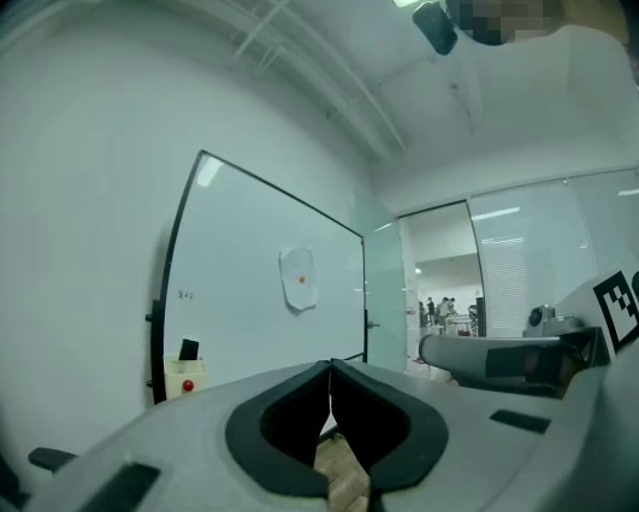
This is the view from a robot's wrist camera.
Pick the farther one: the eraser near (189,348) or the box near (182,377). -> The eraser is further away.
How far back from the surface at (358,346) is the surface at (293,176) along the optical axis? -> Roughly 1.1 ft.
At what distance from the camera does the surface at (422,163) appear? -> Maybe 7.6 ft.
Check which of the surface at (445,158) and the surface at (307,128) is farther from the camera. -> That would be the surface at (445,158).
